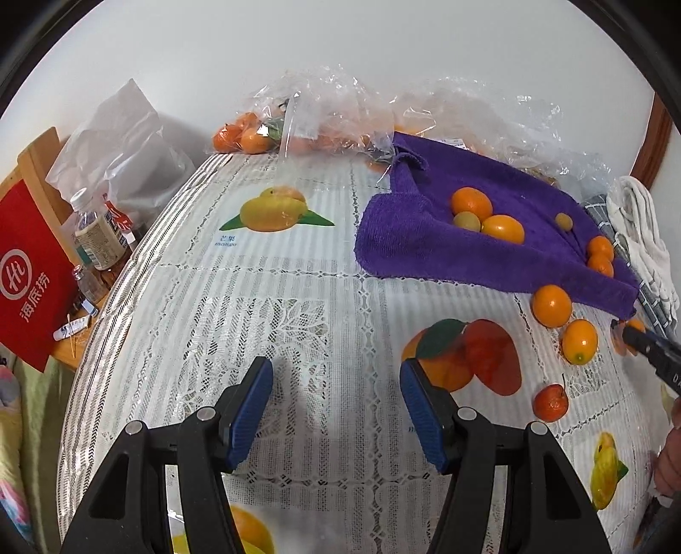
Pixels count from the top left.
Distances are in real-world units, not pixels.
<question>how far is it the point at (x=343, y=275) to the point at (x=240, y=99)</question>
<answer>about 38.1 centimeters</answer>
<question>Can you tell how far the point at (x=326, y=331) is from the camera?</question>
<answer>about 13.9 centimeters</answer>
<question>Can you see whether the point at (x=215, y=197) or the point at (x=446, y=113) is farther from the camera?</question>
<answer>the point at (x=446, y=113)</answer>
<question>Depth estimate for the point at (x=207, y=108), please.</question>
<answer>about 32.4 centimeters</answer>
